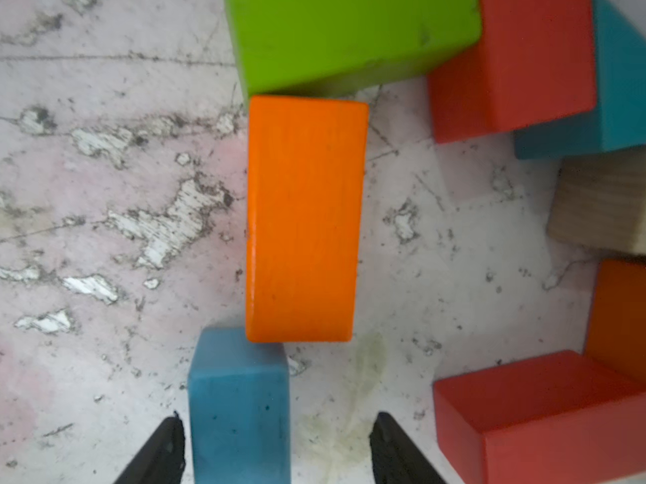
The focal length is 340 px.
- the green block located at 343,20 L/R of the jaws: right
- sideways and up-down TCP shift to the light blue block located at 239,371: left: 0.4 inches; up: 0.7 inches
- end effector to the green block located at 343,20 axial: 1.2 inches
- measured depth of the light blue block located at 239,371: 3.6 inches
